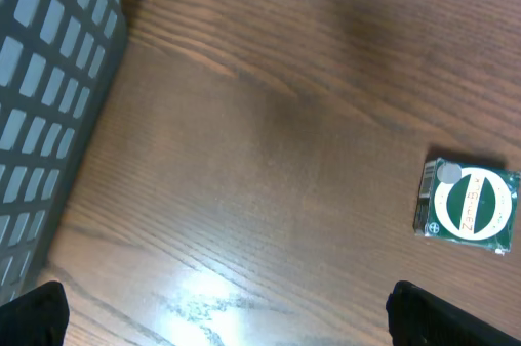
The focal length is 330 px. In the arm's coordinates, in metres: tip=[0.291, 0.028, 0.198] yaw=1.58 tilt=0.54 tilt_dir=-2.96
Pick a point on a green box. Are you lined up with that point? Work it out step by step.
Green box: at (469, 192)
Where the gripper would land: (246, 239)
Error right in the image ~ 0.174 m
Error up in the image ~ 0.041 m
Image right, in the arm's axes = (cos(yaw), sin(yaw)) = (cos(1.58), sin(1.58)) = (-0.009, 1.000)
Image up, in the arm's axes = (-sin(yaw), cos(yaw)) = (-1.000, -0.009)
Move = error right * image right + error up * image up = 0.174 * (-0.009, 1.000) + 0.041 * (-1.000, -0.009) = (-0.043, 0.174) m
Goal = tip + move = (0.291, 0.028) + (-0.043, 0.174) = (0.248, 0.202) m
Distance to move = sqrt((-0.043)**2 + 0.174**2) = 0.179 m
Lined up (within 0.02 m)? 0.179 >= 0.02, so no
